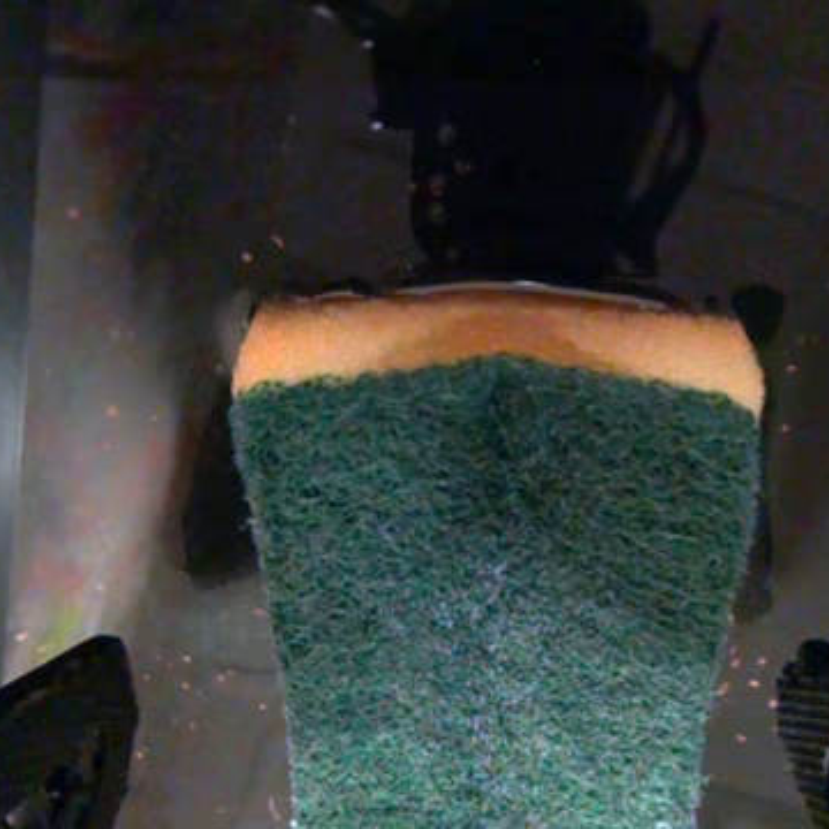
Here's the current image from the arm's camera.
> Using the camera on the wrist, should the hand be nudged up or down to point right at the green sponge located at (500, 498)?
up
